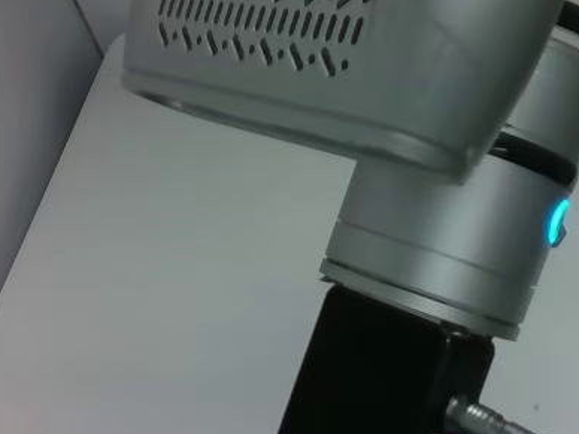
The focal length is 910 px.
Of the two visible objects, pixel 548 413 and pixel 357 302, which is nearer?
pixel 357 302

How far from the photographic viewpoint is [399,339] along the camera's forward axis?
0.25 m

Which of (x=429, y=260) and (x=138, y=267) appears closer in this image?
(x=429, y=260)

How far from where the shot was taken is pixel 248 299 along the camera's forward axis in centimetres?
59.6

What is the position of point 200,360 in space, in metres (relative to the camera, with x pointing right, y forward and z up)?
(-0.056, 0.577, -0.091)

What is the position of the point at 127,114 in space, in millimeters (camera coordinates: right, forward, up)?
(-128, 726, 81)

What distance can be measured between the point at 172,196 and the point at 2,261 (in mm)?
147

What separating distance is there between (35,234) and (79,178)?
0.06 metres

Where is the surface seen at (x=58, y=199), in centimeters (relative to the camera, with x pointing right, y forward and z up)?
(-17.2, 68.5, 1.3)

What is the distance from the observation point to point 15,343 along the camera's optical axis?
2.015ft

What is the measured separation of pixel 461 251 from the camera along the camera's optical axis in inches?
9.57

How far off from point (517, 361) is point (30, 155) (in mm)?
424

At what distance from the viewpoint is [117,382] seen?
0.58 metres

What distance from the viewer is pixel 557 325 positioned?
534 millimetres

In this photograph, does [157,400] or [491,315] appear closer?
[491,315]

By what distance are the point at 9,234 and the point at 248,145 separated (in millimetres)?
200

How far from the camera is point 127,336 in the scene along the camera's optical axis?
599mm

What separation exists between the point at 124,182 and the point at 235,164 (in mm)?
85

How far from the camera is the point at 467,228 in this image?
0.796 ft

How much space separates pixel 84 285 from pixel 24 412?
0.10 m

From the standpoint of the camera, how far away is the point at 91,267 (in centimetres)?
64.0
